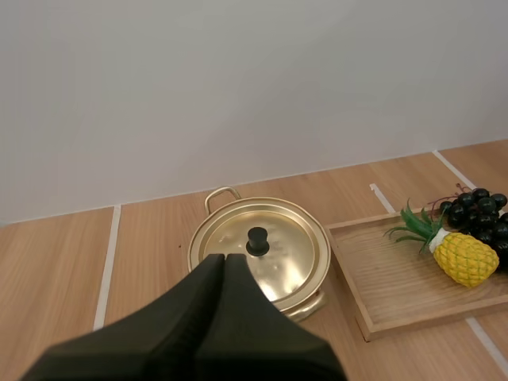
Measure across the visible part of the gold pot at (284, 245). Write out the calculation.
True size ≈ 16.7 cm
Edge pixels: (205, 219), (324, 276)
Size in the image = √((324 − 205)² + (276 − 219)²) = 132 px
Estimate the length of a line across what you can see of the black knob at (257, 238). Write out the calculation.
True size ≈ 3.3 cm
Edge pixels: (257, 227), (257, 255)
Size in the image = 255 − 227 = 28 px
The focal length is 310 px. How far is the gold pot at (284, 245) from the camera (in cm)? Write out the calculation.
Depth = focal length × true size ÷ size in the image = 310 × 16.7 ÷ 132 = 39.2 cm
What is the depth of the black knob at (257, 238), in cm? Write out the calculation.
Depth = focal length × true size ÷ size in the image = 310 × 3.3 ÷ 28 = 36.5 cm
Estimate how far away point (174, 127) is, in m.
0.463
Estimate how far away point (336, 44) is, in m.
0.427
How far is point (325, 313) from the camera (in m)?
0.383
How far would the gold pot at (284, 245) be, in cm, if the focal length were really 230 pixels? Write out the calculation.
Depth = focal length × true size ÷ size in the image = 230 × 16.7 ÷ 132 = 29.1 cm
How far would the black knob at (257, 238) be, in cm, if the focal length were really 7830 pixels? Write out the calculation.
Depth = focal length × true size ÷ size in the image = 7830 × 3.3 ÷ 28 = 922.8 cm
